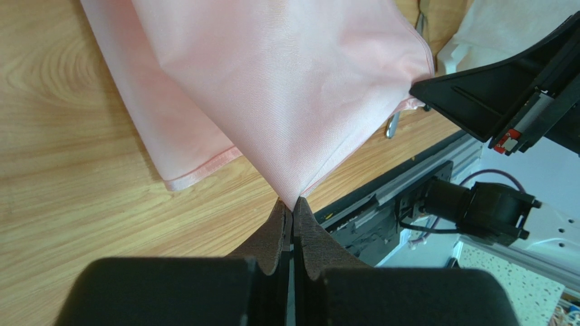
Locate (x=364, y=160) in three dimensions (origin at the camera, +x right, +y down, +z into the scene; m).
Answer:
(0.088, -0.007, 0.366)

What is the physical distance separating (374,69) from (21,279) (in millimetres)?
269

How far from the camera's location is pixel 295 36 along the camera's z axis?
0.18 m

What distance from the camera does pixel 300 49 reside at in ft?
0.60

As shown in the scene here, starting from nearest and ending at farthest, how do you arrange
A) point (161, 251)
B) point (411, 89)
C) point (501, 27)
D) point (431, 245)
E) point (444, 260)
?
1. point (161, 251)
2. point (411, 89)
3. point (501, 27)
4. point (431, 245)
5. point (444, 260)

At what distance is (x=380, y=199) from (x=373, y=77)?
23.4 cm

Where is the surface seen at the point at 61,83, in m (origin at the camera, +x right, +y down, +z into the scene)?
(-0.119, -0.042, 0.149)

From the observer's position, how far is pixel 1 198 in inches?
5.75

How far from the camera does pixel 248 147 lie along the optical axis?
0.14 metres

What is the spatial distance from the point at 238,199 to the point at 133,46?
0.14 m

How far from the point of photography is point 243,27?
16.3 cm

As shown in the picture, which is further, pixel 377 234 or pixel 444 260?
pixel 444 260

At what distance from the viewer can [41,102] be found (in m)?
0.15

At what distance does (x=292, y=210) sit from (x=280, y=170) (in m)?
0.02

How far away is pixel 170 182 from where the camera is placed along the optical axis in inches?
7.80

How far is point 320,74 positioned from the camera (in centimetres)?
19.0

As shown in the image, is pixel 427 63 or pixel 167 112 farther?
pixel 427 63

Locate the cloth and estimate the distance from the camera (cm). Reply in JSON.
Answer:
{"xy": [286, 88], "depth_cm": 16.8}
